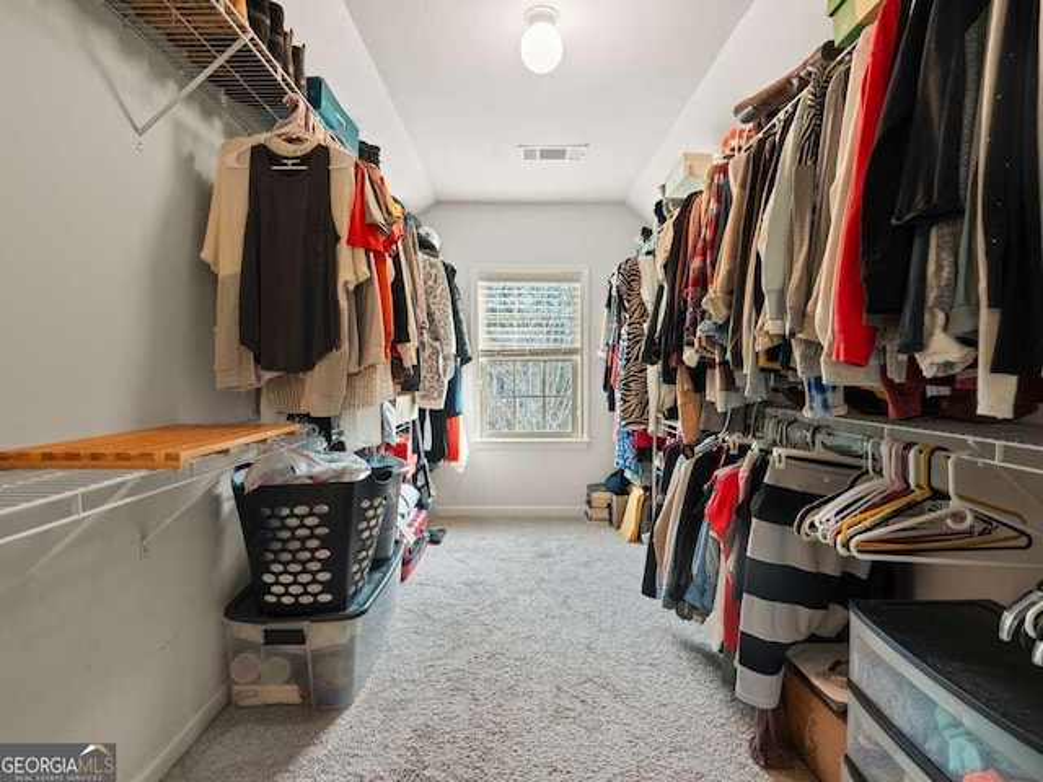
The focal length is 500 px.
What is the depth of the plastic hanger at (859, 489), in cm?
117.0
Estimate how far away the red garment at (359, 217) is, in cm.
147.8
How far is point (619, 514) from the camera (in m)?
3.604
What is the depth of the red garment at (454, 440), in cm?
352.7
